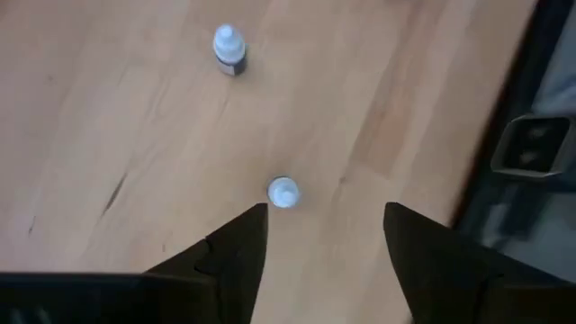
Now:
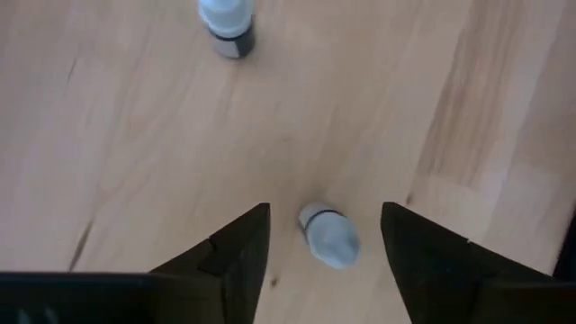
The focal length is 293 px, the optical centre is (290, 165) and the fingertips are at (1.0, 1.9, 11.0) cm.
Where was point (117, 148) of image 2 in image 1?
[147, 126]
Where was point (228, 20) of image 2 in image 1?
[230, 54]
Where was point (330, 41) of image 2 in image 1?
[298, 70]
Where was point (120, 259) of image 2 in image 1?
[142, 205]
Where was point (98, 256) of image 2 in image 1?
[127, 202]
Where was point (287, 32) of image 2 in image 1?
[269, 62]
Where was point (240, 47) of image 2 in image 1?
[236, 69]
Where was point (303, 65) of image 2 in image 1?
[278, 84]
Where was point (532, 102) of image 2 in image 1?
[430, 121]
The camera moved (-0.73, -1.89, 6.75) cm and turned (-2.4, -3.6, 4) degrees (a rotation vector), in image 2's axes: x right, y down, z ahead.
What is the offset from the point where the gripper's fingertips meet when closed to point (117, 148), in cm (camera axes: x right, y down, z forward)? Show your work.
Same point in image 1: (147, 126)
Lens distortion: small
With the camera's turn undone = (147, 126) rotated by (2.4, 3.6, -4) degrees = (166, 124)
Parallax in x = 166 - 117 = 49 px
Pixels from centre = 166 - 290 = -124 px
Depth = (focal length × move right - pixels from centre × move ahead) / parallax = (293 × (-0.73) - (-124) × 6.75) / 49 = (-213.89 - (-837)) / 49 = 623.11 / 49 = 12.7 cm
Right of the camera = (x - centre x) × depth / focal length = (117 - 290) × 12.7 / 293 = -7.5 cm
Down from the camera = (y - centre y) × depth / focal length = (148 - 165) × 12.7 / 293 = -0.7 cm
From the fingertips = (right, down, depth) - fingertips = (-7.5, -0.7, 12.7) - (1.0, 1.9, 11.0) = (-8.5, -2.6, 1.7) cm
Between the fingers? no
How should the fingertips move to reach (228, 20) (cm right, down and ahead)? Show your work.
Same point in image 1: (230, 54)
Lens distortion: small
With the camera's turn undone = (230, 54) rotated by (2.4, 3.6, -4) degrees = (240, 45)
Parallax in y = 45 - 20 = 25 px
Pixels from centre = 45 - 165 = -120 px
Depth = (focal length × move down - pixels from centre × move ahead) / parallax = (293 × (-1.89) - (-120) × 6.75) / 25 = (-553.77 - (-810)) / 25 = 256.23 / 25 = 10.2 cm
Right of the camera = (x - centre x) × depth / focal length = (228 - 290) × 10.2 / 293 = -2.2 cm
Down from the camera = (y - centre y) × depth / focal length = (20 - 165) × 10.2 / 293 = -5.0 cm
From the fingertips = (right, down, depth) - fingertips = (-2.2, -5.0, 10.2) - (1.0, 1.9, 11.0) = (-3.2, -6.9, -0.8) cm
Between the fingers? no
